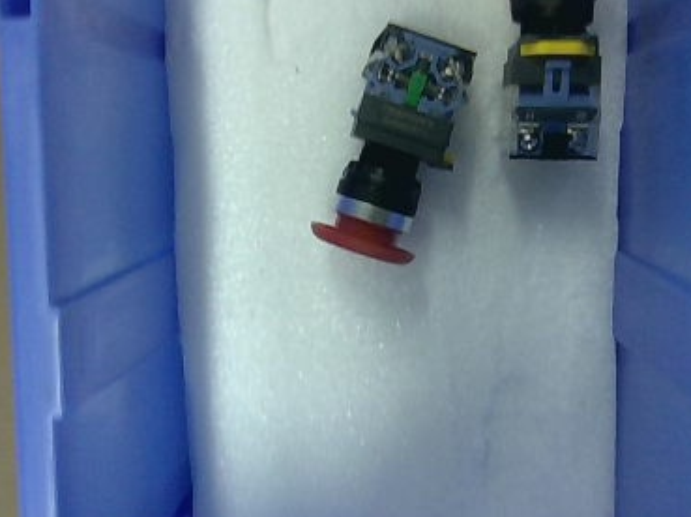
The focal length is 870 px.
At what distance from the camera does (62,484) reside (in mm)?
240

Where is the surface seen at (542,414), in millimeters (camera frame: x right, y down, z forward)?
(75, 60, 334)

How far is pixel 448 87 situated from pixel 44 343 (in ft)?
0.513

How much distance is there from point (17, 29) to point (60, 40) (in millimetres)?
16

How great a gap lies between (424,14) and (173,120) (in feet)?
0.340

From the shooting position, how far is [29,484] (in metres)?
0.236

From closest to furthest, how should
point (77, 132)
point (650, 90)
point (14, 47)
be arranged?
point (14, 47) → point (77, 132) → point (650, 90)

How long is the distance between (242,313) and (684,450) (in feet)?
0.537

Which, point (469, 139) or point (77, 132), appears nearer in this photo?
point (77, 132)

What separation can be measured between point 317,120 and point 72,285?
0.401 ft

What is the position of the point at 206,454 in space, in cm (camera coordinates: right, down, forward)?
(-5.5, 7.7, 34.3)

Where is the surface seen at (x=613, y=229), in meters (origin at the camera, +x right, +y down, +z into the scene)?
(0.100, -0.011, 0.326)

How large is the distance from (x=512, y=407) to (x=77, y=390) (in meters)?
0.167

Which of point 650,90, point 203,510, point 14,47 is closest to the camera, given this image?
point 14,47

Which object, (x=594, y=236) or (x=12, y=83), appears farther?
(x=594, y=236)

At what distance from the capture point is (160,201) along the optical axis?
320 mm

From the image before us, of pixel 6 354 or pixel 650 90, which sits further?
pixel 6 354

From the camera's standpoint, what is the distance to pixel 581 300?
330 millimetres

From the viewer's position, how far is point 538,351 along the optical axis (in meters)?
0.332

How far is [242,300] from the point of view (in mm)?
337

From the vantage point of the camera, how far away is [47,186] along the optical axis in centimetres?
22.9

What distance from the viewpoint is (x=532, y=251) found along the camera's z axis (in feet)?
1.078

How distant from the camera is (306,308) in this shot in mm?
336
